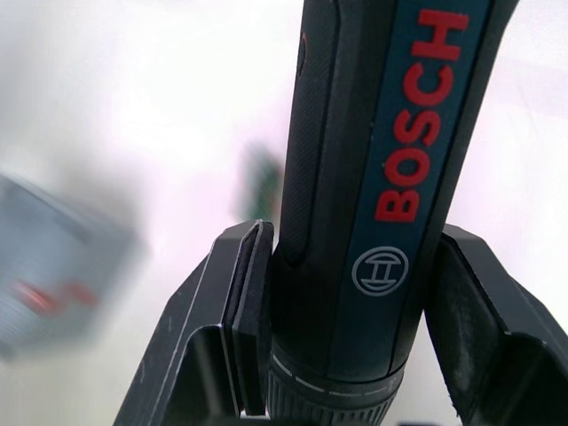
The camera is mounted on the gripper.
Query: In this image, which is closer: the surface at x=223, y=375 or the surface at x=139, y=224?
Result: surface at x=223, y=375
Query: In this image, which is closer: the surface at x=414, y=253 or the surface at x=19, y=320?
Result: surface at x=414, y=253
Query: In this image, which is closer: the surface at x=428, y=218 or the surface at x=282, y=380?
Result: surface at x=428, y=218
Query: Does the surface at x=337, y=367 fall at a range of less than 3 centimetres from the camera? Write 1 for yes and 0 for no.
Result: 0
Query: How distant is the surface at x=414, y=253 from the surface at x=223, y=375? [cm] Just the number.
Result: 4.2
Query: How far apart are the surface at x=282, y=380 and the surface at x=337, y=367 in real space, point to point? [cm] Just the number.
Result: 1.7
